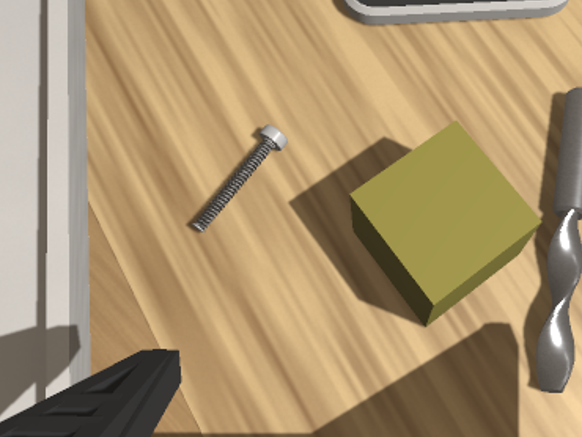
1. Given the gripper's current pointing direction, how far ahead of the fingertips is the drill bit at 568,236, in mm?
I'd say 80 mm.
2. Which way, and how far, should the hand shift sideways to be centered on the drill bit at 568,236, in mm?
25 mm right, approximately.
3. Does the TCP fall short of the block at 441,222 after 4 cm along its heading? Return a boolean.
true
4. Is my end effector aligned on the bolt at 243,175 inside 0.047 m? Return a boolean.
false
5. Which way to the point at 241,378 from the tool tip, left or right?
The point at 241,378? left.
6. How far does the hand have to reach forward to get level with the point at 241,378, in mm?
Approx. 60 mm.
